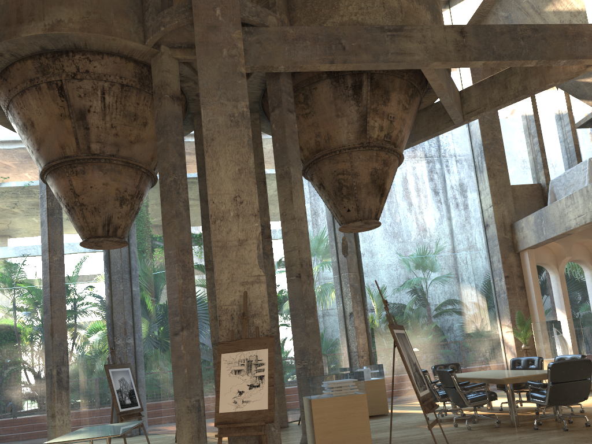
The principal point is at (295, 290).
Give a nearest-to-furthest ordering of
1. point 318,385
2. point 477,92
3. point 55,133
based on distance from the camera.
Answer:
point 55,133
point 477,92
point 318,385

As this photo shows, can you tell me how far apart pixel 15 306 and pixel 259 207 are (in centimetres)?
3276

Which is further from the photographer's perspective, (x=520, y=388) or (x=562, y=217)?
(x=562, y=217)

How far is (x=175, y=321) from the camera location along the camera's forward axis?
758cm

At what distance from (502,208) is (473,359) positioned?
37.8 meters

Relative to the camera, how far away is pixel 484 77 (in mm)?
13123

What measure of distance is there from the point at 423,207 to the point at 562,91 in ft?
138

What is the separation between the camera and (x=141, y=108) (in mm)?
8568

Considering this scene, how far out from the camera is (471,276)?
5274 centimetres

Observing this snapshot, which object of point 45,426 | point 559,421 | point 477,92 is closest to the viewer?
point 559,421

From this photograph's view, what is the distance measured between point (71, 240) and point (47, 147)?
1672 cm

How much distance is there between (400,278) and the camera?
5279cm

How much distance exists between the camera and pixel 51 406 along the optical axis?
32.4 feet

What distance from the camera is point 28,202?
140 ft

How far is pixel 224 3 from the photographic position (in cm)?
681

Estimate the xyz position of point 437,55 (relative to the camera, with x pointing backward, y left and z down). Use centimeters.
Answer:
(-811, -226, -376)

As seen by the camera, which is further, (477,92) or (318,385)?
(318,385)

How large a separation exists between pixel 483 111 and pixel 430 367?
1722 inches

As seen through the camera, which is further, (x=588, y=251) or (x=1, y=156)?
(x=1, y=156)

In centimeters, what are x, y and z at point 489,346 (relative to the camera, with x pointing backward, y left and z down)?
(-4908, -1874, 540)

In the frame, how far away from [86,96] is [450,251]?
165 feet

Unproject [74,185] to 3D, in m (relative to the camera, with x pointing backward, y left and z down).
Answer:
(-8.50, 3.71, -1.76)

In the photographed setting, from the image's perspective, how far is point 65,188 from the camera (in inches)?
338
